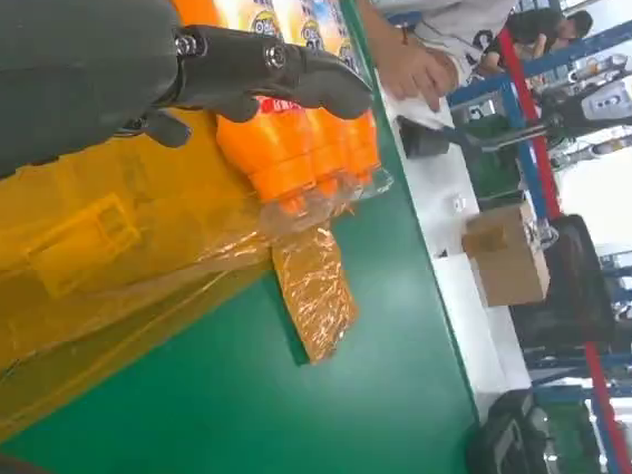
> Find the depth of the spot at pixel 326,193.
about 44.0 centimetres
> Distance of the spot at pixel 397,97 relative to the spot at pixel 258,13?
about 57.9 centimetres
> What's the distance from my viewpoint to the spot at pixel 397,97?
about 93.3 centimetres
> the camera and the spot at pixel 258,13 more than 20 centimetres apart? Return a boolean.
true
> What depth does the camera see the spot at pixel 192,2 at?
about 36.0 centimetres
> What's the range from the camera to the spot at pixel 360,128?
about 51.9 centimetres
